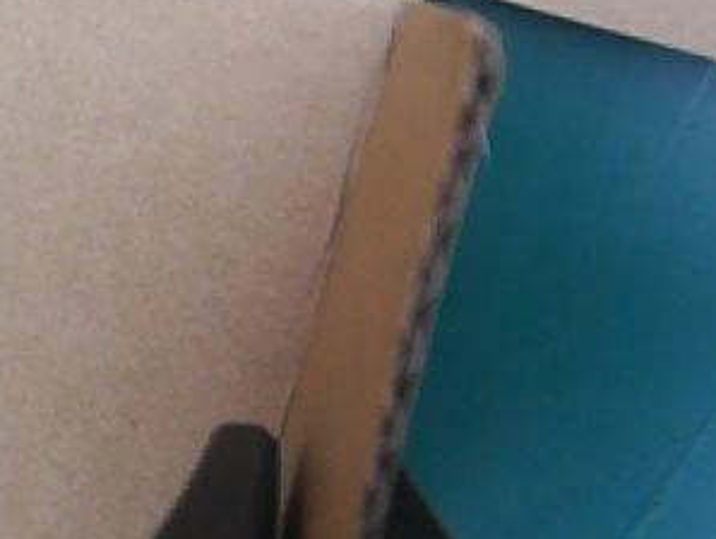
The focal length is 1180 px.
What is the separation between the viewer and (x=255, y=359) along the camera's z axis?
0.169m

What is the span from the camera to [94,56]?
0.530 ft

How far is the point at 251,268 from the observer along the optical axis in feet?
0.543

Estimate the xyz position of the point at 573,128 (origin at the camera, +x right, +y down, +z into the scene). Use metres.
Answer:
(0.028, -0.018, 0.154)

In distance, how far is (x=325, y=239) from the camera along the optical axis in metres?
0.162

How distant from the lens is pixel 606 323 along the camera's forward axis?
159 mm

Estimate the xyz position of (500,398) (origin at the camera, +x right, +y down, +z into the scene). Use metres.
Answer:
(0.019, 0.017, 0.165)

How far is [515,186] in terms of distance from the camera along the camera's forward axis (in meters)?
0.157

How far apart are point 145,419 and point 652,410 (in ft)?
0.233

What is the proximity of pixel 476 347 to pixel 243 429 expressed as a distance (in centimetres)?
5.3

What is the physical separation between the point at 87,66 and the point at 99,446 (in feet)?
0.185

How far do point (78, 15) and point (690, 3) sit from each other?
0.264 feet

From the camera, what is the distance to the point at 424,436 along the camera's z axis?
6.61 inches

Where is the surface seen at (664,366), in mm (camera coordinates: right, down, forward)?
(40, 13, 160)

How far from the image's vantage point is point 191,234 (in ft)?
0.544

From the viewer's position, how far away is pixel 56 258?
17.0 cm

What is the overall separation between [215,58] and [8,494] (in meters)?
0.075

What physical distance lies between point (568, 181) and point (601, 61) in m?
0.016
